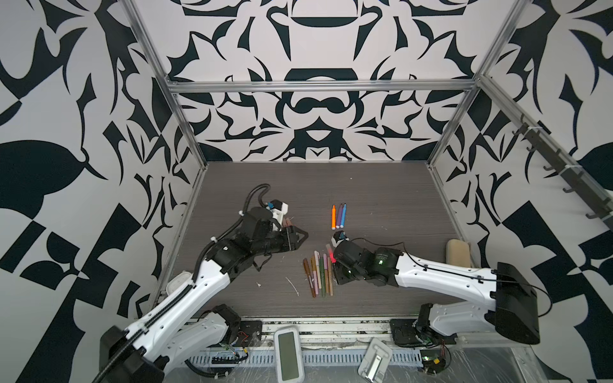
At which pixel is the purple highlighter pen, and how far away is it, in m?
(339, 216), 1.016 m
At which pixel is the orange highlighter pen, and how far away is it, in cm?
(333, 208), 104.6 cm
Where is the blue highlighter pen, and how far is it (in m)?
(344, 212), 1.029 m
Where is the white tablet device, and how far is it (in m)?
(289, 364), 0.665 m
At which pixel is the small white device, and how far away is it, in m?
(374, 364), 0.685 m
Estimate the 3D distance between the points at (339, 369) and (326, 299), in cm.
19.4
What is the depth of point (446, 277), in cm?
48.4
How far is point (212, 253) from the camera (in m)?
0.53
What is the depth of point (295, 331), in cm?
71.2
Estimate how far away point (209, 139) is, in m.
1.18
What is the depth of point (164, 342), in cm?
43.3
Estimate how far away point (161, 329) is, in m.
0.41
